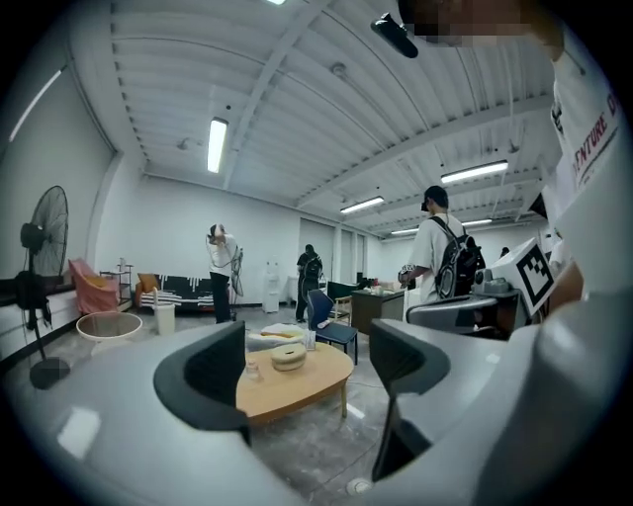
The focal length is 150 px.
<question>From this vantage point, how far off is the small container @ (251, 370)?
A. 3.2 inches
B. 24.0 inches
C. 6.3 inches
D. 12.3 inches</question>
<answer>B. 24.0 inches</answer>
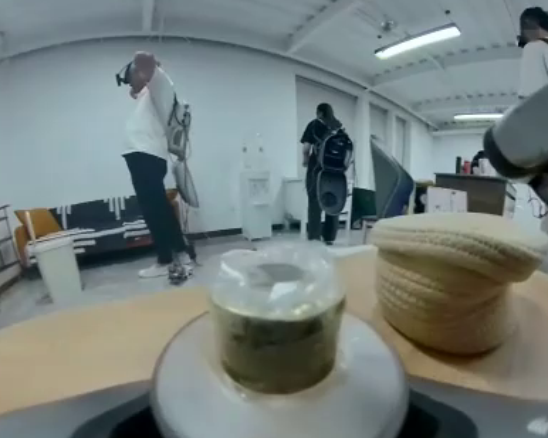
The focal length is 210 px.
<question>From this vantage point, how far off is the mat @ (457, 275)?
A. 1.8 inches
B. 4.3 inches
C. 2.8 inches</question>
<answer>B. 4.3 inches</answer>
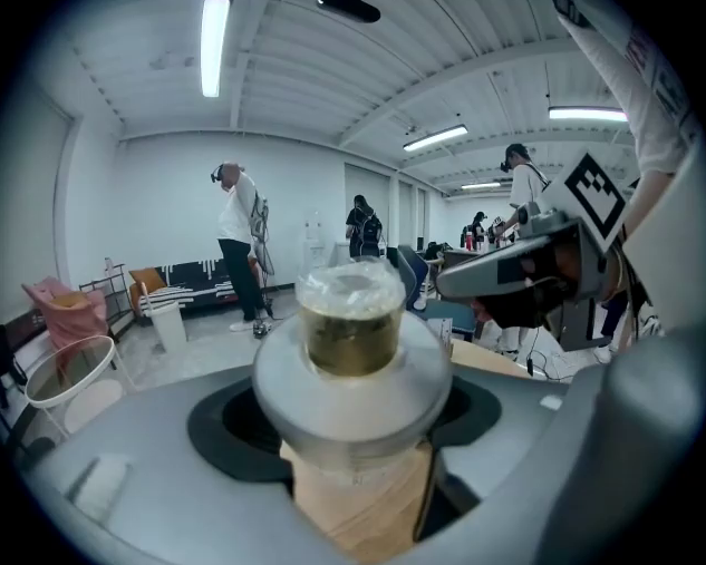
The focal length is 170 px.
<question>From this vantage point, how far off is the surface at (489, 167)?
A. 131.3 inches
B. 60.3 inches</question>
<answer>A. 131.3 inches</answer>
